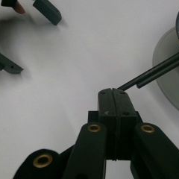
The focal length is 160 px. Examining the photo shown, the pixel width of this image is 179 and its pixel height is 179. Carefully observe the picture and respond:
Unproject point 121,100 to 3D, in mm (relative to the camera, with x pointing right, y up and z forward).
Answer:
(18, -6, 89)

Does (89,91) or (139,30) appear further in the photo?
(139,30)

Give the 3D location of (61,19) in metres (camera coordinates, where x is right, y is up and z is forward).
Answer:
(-0.043, 0.109, 0.254)

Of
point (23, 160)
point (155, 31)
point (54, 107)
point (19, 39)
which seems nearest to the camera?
point (23, 160)

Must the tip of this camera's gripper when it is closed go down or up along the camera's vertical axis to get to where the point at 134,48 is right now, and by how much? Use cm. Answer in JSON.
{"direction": "up", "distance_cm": 6.0}

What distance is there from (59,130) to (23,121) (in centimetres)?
4.3

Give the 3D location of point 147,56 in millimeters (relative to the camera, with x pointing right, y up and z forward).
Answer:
(74, 42, 204)

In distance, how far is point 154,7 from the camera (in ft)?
0.801

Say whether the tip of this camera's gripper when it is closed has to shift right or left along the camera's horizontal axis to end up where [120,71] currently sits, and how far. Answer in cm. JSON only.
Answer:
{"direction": "right", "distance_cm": 2.5}

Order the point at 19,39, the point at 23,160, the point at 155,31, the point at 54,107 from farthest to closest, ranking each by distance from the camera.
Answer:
the point at 19,39
the point at 155,31
the point at 54,107
the point at 23,160

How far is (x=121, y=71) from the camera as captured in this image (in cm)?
19.7

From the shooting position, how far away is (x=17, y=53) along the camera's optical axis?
23.0 cm

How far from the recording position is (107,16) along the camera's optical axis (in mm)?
246

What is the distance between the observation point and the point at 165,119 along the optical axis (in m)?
0.165

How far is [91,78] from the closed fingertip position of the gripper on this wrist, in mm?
88

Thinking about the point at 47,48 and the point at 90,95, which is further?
the point at 47,48

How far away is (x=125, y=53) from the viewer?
0.209 m

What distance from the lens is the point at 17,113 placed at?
187 mm

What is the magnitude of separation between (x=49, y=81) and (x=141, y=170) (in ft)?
0.528

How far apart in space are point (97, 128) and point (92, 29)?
19.6 cm

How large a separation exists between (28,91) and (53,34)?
0.311 ft

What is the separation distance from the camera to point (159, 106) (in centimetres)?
17.2

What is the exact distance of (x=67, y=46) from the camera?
0.742ft

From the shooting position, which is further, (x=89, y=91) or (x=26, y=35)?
(x=26, y=35)

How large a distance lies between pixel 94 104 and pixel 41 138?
6.6cm

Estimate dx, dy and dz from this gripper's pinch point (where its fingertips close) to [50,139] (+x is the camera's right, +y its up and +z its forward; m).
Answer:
(-0.053, -0.045, 0.057)

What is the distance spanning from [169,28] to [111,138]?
209mm
